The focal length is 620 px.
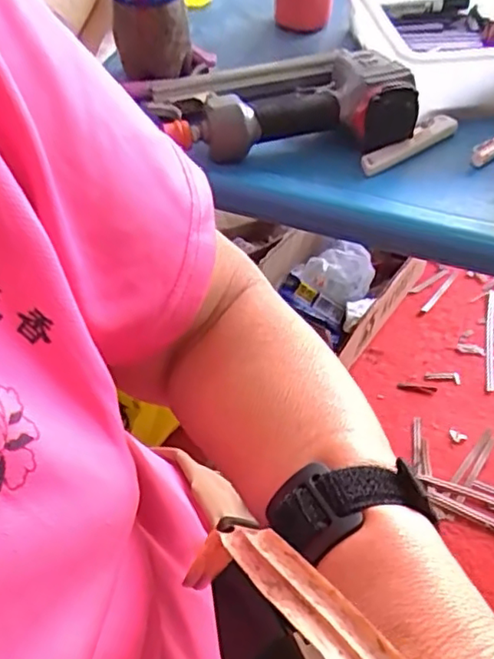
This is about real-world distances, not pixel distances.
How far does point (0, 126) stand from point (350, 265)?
33.72 inches

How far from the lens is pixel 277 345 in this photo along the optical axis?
286 millimetres

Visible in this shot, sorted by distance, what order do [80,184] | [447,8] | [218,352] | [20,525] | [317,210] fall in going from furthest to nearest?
[447,8] → [317,210] → [218,352] → [80,184] → [20,525]

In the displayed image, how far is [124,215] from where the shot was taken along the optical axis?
0.25 metres

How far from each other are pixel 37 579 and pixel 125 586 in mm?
50

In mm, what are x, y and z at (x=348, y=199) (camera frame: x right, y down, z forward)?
(91, -113, 576)

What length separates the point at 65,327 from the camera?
0.701 ft

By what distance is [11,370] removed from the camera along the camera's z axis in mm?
200

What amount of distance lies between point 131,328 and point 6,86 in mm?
102

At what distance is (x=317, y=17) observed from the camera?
75.0 centimetres

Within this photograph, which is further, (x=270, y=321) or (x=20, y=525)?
(x=270, y=321)

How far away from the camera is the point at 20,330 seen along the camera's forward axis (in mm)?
207

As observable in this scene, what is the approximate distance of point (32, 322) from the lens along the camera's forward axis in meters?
0.21

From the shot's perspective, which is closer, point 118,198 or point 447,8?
point 118,198

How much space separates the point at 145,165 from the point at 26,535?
0.15 m

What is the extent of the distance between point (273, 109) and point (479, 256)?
9.23 inches

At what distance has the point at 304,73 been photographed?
644 millimetres

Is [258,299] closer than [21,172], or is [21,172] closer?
[21,172]

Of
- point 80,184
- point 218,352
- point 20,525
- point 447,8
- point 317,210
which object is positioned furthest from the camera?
point 447,8

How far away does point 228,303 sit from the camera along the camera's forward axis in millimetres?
302

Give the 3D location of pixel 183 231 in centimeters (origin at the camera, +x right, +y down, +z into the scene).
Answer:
(-2.7, -4.0, 27.4)

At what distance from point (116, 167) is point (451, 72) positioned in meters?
0.47

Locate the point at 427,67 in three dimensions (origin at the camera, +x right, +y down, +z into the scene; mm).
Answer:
(162, -231, 596)
